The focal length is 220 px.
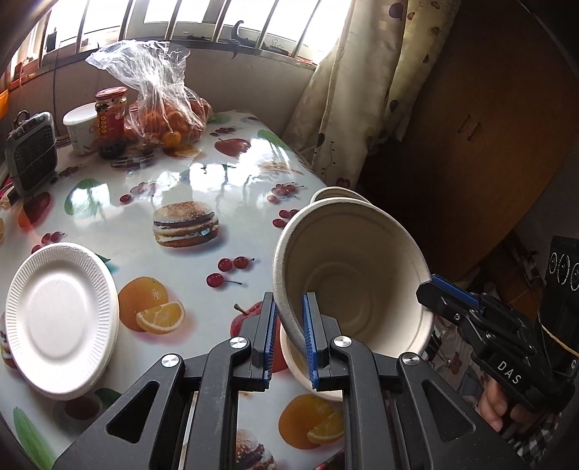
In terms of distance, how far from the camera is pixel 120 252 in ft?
0.723

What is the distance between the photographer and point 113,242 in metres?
0.223

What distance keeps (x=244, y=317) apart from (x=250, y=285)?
0.141 ft

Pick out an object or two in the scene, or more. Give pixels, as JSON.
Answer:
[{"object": "red-lidded glass jar", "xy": [110, 119]}]

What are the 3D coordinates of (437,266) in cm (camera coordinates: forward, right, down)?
(83.7, 67.6, 10.8)

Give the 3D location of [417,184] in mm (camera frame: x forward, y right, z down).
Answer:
(850, 579, -261)

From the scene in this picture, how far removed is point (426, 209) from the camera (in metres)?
0.839

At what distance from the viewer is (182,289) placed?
0.226 meters

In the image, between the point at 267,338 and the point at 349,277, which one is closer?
the point at 267,338

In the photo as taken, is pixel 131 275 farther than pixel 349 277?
Yes

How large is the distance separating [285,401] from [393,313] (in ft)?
0.456

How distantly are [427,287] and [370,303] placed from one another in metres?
0.055

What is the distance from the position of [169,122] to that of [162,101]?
5.4 cm

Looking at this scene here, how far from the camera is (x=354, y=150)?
0.573 m

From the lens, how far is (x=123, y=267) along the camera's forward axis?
8.30 inches

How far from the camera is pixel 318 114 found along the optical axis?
2.220ft

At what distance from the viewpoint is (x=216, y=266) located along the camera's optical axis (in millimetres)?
262

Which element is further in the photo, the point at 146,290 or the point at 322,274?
the point at 146,290
